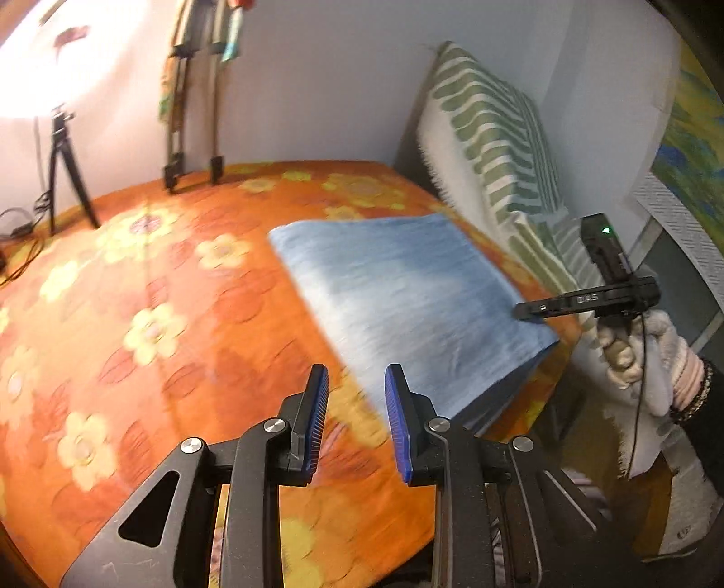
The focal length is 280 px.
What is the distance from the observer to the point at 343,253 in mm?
286

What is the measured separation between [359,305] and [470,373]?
0.388ft

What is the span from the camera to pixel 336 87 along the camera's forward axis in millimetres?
487

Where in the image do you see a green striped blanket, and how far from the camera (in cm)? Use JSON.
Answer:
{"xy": [493, 136], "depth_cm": 50.1}

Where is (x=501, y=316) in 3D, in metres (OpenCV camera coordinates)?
(0.167, 0.020, 0.282)

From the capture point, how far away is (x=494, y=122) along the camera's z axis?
495 millimetres

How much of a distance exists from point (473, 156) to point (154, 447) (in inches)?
30.01

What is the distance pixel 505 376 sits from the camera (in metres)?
0.225

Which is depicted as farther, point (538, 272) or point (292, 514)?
point (538, 272)

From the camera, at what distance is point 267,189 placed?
44.5 centimetres

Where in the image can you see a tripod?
[61, 134]

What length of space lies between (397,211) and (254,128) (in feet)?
1.142

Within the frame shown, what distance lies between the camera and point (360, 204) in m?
0.477

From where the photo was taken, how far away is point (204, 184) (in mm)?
422

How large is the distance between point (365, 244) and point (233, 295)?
153mm

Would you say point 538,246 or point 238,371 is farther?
point 538,246

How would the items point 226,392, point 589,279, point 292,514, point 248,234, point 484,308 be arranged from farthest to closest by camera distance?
point 589,279, point 248,234, point 484,308, point 226,392, point 292,514

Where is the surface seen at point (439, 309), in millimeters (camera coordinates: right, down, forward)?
(85, 11, 267)

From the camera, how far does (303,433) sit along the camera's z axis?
0.074 m
